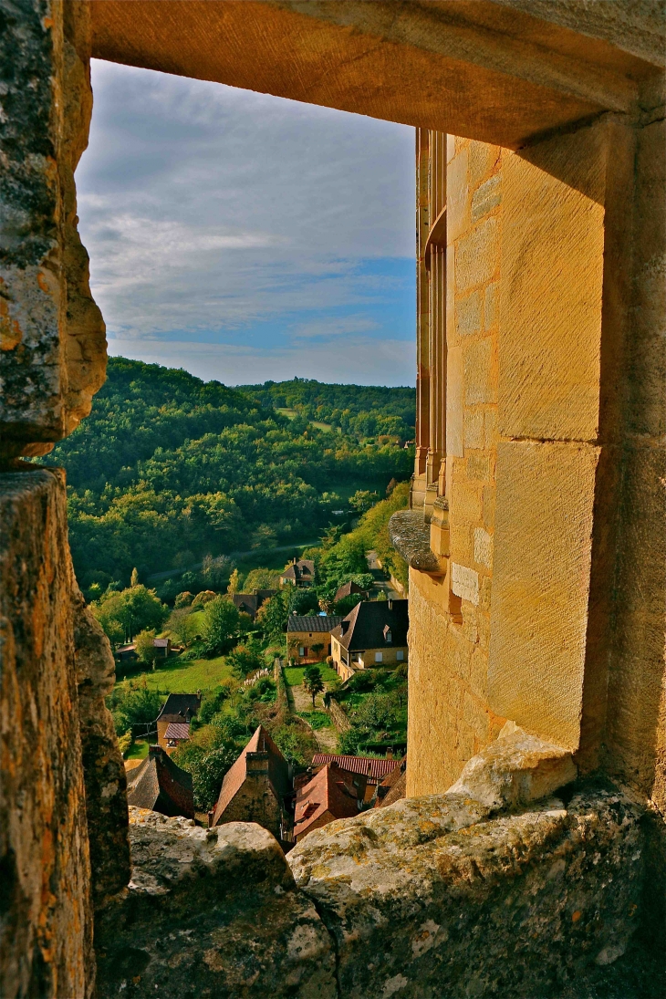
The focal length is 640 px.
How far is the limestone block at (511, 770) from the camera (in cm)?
177.7
